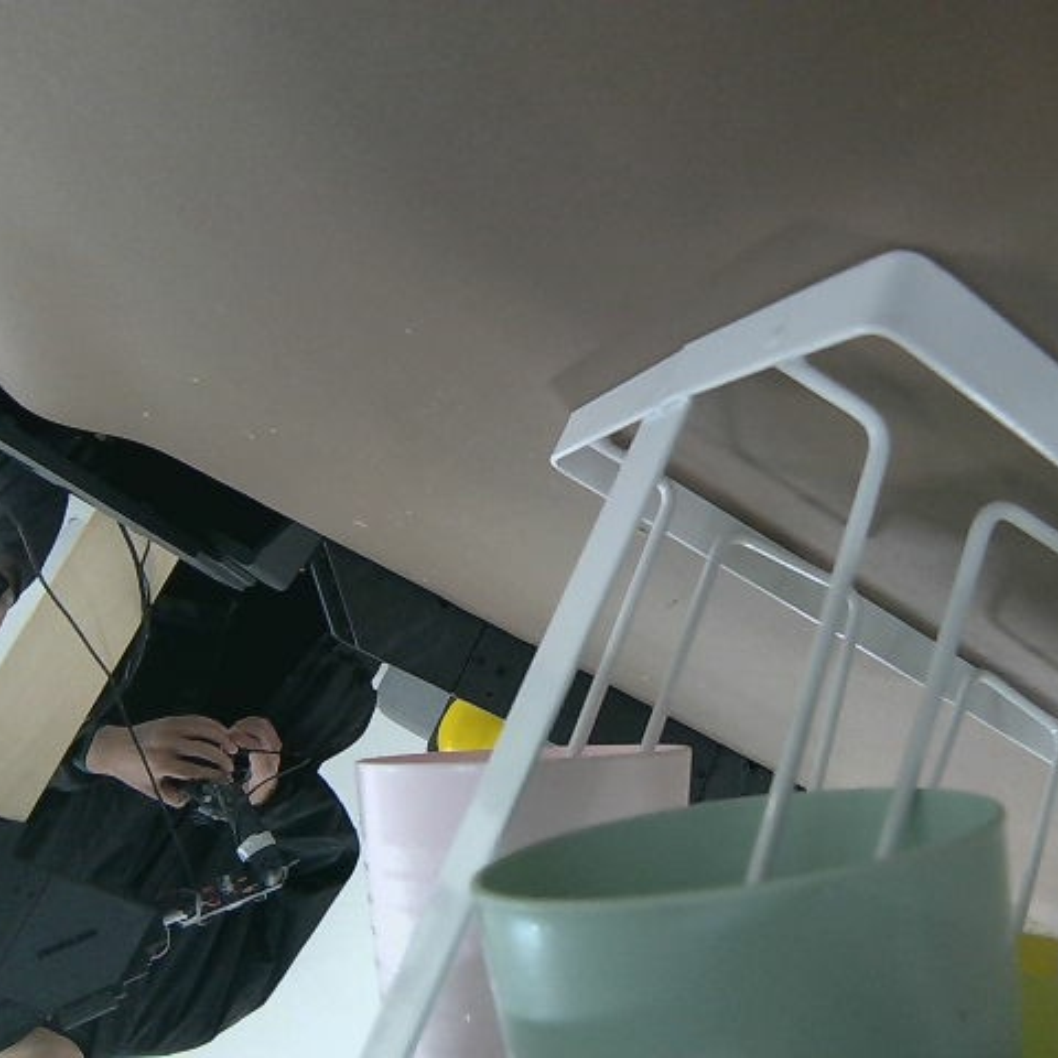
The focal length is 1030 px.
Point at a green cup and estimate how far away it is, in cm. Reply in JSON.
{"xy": [631, 946], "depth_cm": 13.1}
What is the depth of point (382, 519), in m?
0.469
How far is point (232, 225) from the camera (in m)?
0.240
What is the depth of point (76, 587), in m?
1.038
